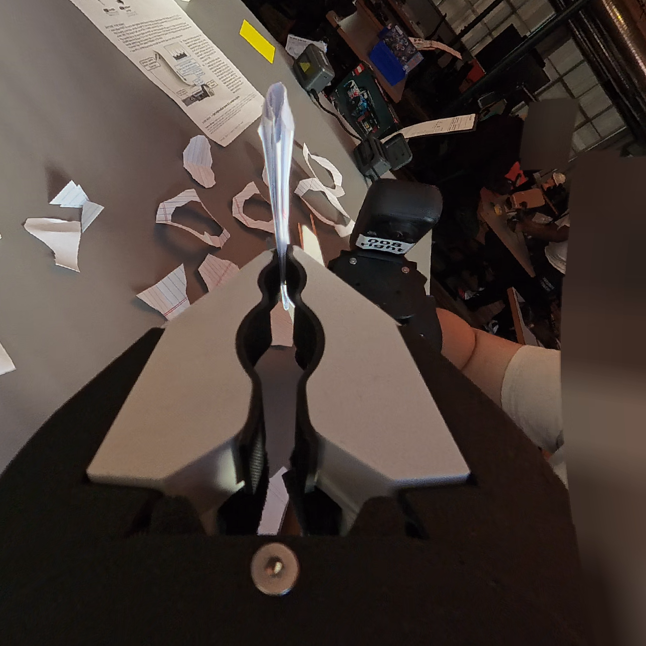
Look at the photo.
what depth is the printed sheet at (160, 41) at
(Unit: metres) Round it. Around 0.50m.
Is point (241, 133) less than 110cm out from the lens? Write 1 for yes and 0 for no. 1
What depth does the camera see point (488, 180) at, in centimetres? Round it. 317cm, roughly.
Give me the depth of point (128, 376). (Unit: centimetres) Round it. I'd estimate 8cm.
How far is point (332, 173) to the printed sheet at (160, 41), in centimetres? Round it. Straight line: 33cm.
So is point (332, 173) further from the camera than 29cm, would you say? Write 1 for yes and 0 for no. 1
